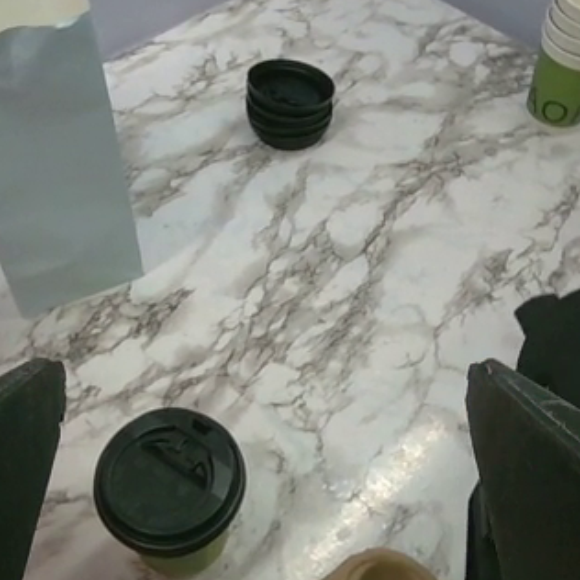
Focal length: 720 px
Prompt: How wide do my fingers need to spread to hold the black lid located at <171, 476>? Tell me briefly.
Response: About 9 cm across.

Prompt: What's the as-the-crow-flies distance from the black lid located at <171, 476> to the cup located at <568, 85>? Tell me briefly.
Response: Close to 58 cm.

